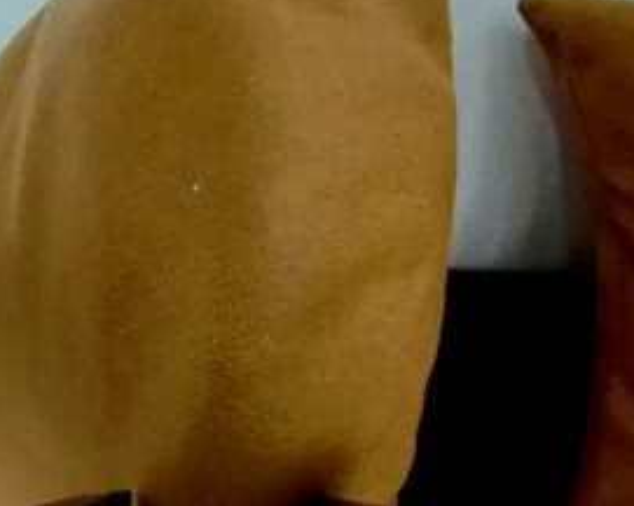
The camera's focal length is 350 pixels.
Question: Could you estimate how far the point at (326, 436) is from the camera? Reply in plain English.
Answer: The point at (326, 436) appears at a camera distance of 0.083 m.

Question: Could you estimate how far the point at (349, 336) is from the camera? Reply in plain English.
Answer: The point at (349, 336) appears at a camera distance of 0.088 m.

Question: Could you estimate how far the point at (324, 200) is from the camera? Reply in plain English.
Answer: The point at (324, 200) appears at a camera distance of 0.086 m.

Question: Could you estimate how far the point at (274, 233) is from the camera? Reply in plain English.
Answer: The point at (274, 233) appears at a camera distance of 0.083 m.

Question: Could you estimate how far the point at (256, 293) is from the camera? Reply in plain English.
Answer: The point at (256, 293) appears at a camera distance of 0.082 m.

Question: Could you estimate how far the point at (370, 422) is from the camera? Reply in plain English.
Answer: The point at (370, 422) appears at a camera distance of 0.090 m.

